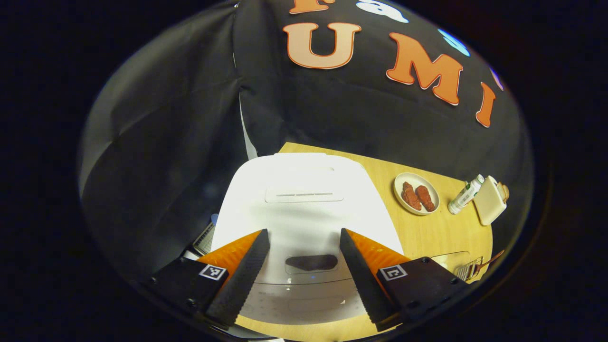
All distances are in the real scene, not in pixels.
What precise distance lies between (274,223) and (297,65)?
69.0cm

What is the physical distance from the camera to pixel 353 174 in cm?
24.3

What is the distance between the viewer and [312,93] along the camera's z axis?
0.589 m

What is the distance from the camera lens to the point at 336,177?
0.773ft

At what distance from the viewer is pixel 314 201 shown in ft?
0.652

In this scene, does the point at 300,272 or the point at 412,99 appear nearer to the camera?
the point at 300,272

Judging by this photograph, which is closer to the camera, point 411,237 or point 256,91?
point 411,237

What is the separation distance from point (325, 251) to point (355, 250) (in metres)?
0.051

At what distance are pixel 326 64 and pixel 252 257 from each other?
69.3cm

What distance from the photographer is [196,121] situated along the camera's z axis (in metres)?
0.492

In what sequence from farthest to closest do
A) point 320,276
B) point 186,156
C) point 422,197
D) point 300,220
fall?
point 186,156, point 422,197, point 300,220, point 320,276

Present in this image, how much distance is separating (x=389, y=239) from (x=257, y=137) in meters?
0.886

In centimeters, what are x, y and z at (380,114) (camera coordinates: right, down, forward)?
(32.4, -28.6, 54.6)

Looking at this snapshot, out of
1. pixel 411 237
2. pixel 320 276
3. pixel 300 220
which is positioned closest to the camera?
pixel 320 276

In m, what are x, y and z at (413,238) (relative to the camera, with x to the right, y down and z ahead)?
(0.313, 0.211, 0.314)

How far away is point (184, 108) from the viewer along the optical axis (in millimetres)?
401

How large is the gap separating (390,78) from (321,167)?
53.8cm

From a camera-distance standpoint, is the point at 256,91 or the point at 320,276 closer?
the point at 320,276

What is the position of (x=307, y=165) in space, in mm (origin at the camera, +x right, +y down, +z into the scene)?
(5, -16, 258)

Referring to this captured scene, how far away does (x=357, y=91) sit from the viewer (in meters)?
0.513

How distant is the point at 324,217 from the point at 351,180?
8.8 cm

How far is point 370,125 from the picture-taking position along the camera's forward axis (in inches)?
23.80

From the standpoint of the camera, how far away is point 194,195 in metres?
0.597
